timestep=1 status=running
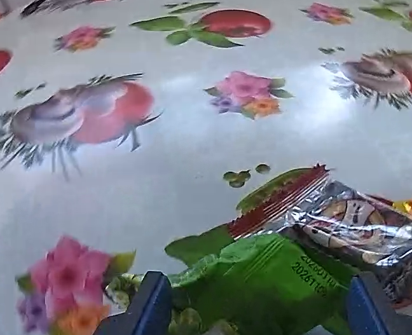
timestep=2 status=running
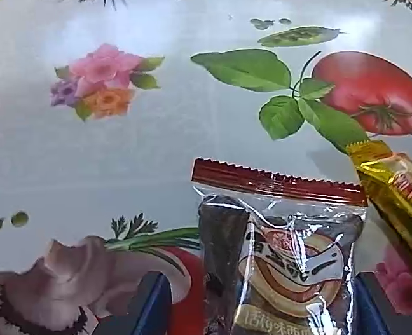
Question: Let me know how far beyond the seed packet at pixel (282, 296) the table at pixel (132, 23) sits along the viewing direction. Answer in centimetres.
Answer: 12.3 cm

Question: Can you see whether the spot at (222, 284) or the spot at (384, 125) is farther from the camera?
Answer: the spot at (384, 125)

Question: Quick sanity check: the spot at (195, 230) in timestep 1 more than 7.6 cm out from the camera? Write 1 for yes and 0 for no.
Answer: 1

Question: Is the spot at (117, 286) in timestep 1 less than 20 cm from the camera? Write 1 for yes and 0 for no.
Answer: 1

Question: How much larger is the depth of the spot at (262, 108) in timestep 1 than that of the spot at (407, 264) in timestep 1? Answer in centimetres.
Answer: 12.1 cm

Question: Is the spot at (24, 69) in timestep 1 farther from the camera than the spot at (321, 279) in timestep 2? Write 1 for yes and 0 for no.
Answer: 1

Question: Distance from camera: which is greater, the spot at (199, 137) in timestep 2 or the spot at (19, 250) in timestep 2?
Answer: the spot at (199, 137) in timestep 2

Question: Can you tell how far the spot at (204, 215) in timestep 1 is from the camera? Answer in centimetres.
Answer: 18.9 cm

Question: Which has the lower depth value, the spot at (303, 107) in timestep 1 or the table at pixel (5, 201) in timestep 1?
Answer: the table at pixel (5, 201) in timestep 1

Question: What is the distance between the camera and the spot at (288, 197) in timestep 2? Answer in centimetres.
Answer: 13.0 cm

